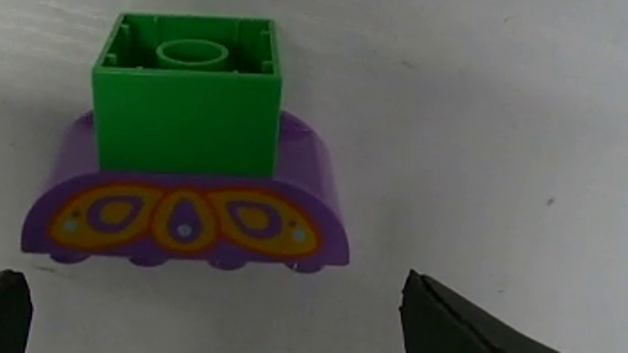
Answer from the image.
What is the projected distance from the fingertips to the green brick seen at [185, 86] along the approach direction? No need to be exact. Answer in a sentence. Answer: The green brick seen at [185, 86] lies ahead of the gripper tips, along the gripper axis, by 8 mm.
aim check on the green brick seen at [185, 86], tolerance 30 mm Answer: no
